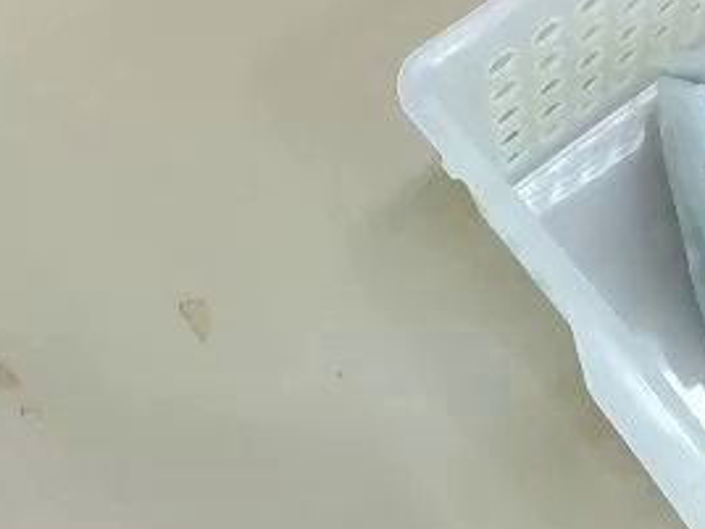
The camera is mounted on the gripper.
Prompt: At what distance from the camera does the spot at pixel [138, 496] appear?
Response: Estimated at 25.2 cm.

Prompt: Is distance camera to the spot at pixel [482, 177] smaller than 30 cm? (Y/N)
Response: Y

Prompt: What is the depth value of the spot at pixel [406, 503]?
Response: 24.0 cm from the camera.

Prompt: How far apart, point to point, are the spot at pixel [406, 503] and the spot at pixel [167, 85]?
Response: About 14.2 cm, straight-line.

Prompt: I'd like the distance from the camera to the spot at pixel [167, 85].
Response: Looks like 28.3 cm.

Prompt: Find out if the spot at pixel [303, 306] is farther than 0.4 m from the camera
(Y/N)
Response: N

